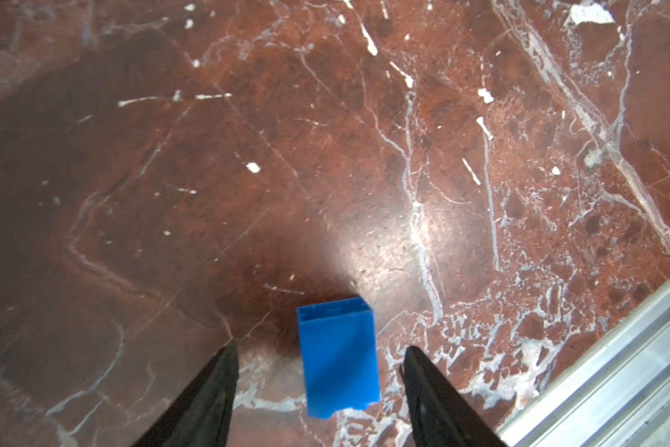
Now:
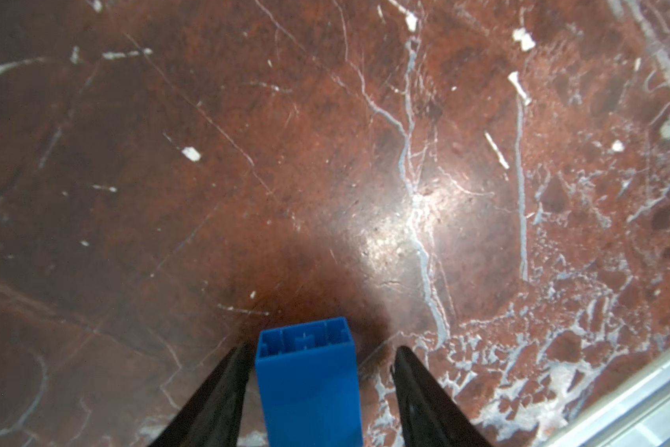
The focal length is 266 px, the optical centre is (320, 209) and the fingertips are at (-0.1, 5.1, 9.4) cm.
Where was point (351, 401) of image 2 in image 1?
[370, 362]
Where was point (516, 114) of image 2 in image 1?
[483, 146]
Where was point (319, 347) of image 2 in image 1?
[347, 314]
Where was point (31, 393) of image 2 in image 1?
[108, 358]
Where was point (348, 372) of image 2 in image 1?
[368, 336]
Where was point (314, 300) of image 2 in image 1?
[339, 283]
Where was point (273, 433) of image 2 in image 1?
[310, 388]
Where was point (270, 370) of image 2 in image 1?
[310, 331]
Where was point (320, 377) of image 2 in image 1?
[348, 338]
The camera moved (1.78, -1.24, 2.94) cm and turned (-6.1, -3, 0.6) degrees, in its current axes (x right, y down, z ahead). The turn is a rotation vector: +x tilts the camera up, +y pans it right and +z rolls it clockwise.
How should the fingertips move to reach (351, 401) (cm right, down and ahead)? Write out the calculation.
In image 1: (370, 362)
Lens distortion: small
Without the rotation = (370, 362) rotated by (6.1, 3, -0.6) degrees = (383, 327)
Disparity in y = 327 - 401 = -74 px
Pixels from centre = 327 - 209 = 118 px
Depth = (focal length * move down - pixels from centre * move ahead) / disparity = (266 * (-1.24) - 118 * 2.94) / (-74) = (-329.84 - 346.92) / (-74) = -676.76 / (-74) = 9.1 cm
Right of the camera: about 1.1 cm
Down from the camera: about 6.2 cm
From the fingertips = (right, down, depth) - fingertips = (1.1, 6.2, 9.1) - (-0.1, 5.1, 9.4) = (1.2, 1.1, -0.3) cm
Between the fingers? yes
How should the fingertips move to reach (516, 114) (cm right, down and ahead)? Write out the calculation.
In image 1: (483, 146)
Lens distortion: small
Without the rotation = (483, 146) rotated by (6.1, 3, -0.6) degrees = (508, 110)
Disparity in x = 508 - 516 = -8 px, too small to triangulate
Depth by eye: about 9.5 cm
Right of the camera: about 7.0 cm
Down from the camera: about -3.2 cm
From the fingertips = (right, down, depth) - fingertips = (7.0, -3.2, 9.5) - (-0.1, 5.1, 9.4) = (7.1, -8.3, 0.1) cm
Between the fingers? no
